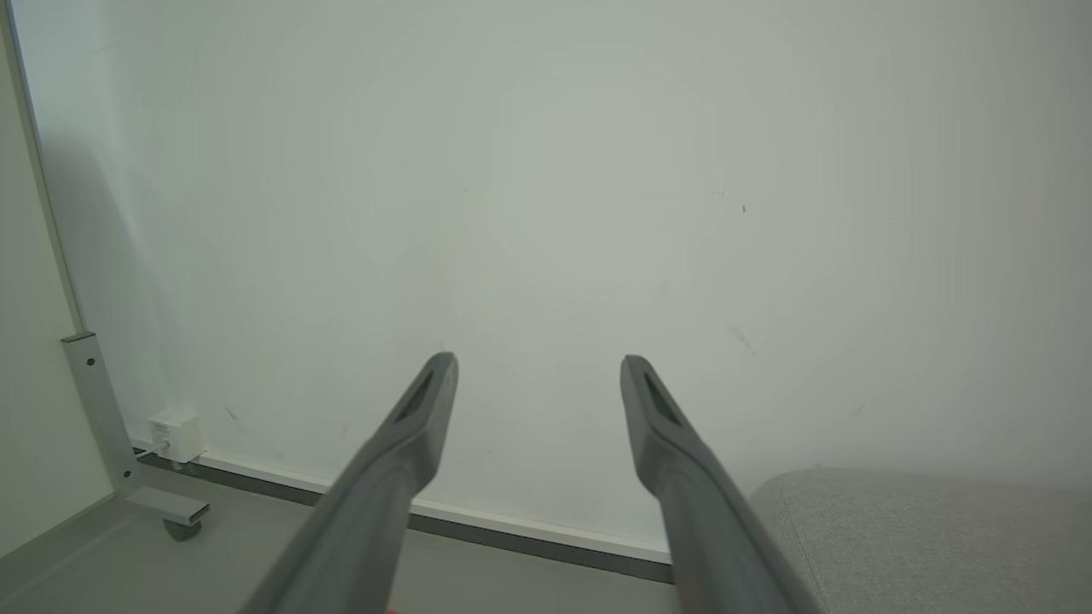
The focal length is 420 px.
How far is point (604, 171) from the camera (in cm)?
51.9
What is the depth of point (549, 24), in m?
0.482
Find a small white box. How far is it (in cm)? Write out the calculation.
Location: (176, 429)
Edges: (171, 409), (183, 461)
Size in pixels = √((183 − 171)² + (461 − 409)²) = 53 px
Real size ≈ 10.9 cm
Depth = focal length × real size / size in pixels = 420 × 10.9 / 53 = 86.4 cm
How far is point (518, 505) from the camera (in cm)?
71.5
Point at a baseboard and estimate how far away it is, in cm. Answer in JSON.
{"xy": [540, 531], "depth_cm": 70.3}
